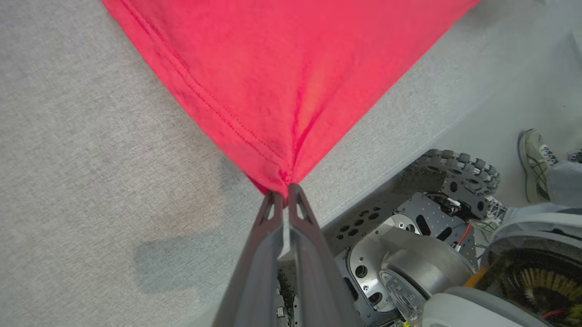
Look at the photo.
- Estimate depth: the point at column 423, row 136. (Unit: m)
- 0.237 meters
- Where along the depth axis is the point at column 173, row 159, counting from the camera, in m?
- 0.164 meters
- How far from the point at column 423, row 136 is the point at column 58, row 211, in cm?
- 32.0 centimeters
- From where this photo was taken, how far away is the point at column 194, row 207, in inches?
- 6.6 inches
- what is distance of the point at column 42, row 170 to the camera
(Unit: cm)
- 14.1 centimeters
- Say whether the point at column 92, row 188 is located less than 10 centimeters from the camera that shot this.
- no
